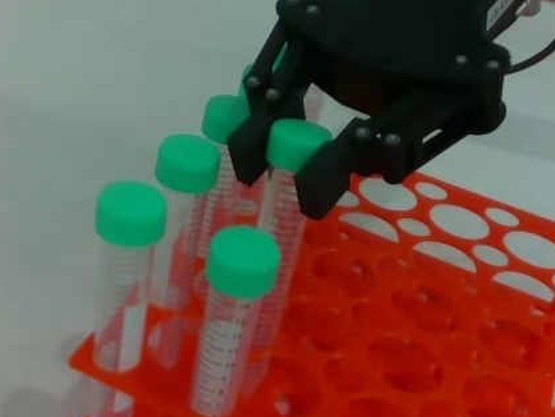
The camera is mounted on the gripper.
| depth reading for the spot at pixel column 1, row 81 (centimetres) | 51 |
| camera-to-spot at pixel column 179, row 149 distance (centimetres) | 27 |
| closer one (the spot at pixel column 220, row 45, the spot at pixel column 320, row 300) | spot at pixel column 320, row 300 |
| sensor-to-spot at pixel column 535, row 163 distance (centimetres) | 57 |
| the spot at pixel column 537, row 145 distance from lens (centimetres) | 59 |
| 3D dist the spot at pixel column 1, row 81 to the spot at pixel column 320, row 300 (centimetres) | 28 |
| depth at the spot at pixel column 382, row 32 (centimetres) | 28 |
